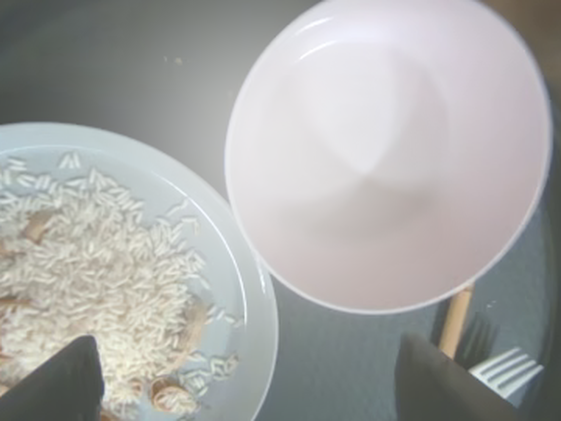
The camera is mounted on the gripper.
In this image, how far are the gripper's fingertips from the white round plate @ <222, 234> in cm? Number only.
13.1
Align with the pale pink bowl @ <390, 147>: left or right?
right
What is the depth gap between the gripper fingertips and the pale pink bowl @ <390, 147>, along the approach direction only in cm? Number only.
14.1
